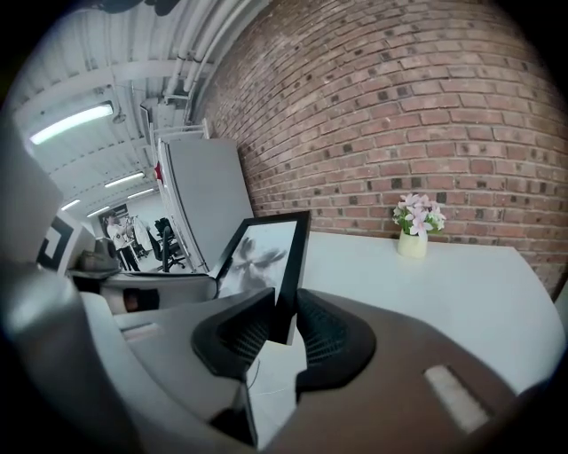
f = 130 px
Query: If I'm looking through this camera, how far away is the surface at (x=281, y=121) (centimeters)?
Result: The depth is 62.0 centimeters.
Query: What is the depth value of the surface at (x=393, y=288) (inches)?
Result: Somewhere near 10.5 inches.
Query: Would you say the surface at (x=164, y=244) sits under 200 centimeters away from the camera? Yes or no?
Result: Yes.
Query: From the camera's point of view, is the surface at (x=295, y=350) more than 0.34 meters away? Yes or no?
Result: No.
